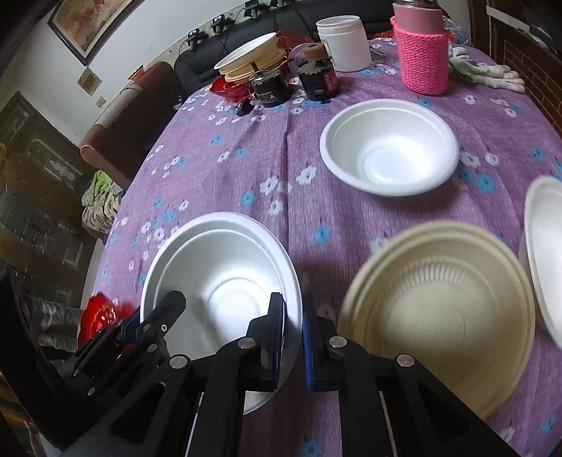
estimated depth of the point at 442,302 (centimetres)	13.5
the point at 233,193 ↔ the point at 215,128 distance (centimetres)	20.7
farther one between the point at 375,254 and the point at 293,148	point at 293,148
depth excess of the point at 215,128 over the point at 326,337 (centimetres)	31.7
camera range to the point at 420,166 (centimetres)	19.1
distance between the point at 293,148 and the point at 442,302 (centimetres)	23.8
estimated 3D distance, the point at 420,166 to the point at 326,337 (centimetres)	19.8
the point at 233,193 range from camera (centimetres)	28.0
